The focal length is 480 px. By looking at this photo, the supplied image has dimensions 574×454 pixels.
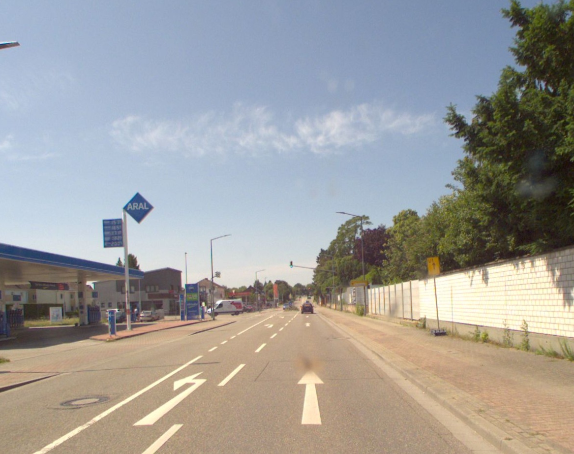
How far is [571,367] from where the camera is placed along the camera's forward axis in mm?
8166

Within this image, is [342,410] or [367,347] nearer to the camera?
[342,410]

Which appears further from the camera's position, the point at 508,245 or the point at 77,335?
the point at 77,335

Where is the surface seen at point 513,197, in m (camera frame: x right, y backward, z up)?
(4.60, -9.72, 0.55)

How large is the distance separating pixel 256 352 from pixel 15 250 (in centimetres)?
1791

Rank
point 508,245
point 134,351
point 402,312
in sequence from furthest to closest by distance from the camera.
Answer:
point 402,312, point 134,351, point 508,245

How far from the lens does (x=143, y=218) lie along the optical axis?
3234 centimetres

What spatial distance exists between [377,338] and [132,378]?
962 cm

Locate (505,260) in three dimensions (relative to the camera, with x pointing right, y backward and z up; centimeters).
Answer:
(573, -1236, -88)

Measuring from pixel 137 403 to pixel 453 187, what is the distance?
1084cm

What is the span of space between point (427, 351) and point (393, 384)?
4.52 meters

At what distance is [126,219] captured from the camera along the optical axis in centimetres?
3250

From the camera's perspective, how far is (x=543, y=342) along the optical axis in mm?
10303

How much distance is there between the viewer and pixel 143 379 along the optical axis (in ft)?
32.6

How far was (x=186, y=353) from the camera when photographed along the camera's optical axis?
15531mm

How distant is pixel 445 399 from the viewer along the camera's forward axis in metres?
6.49

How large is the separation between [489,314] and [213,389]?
8.96m

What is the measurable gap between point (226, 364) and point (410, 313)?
14.6 meters

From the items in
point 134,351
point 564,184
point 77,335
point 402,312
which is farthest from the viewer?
point 77,335

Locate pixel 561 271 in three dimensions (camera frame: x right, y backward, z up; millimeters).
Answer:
(5669, -9659, -921)

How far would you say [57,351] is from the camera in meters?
19.8

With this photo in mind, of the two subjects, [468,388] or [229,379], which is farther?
[229,379]

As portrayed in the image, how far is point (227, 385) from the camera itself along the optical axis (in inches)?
336
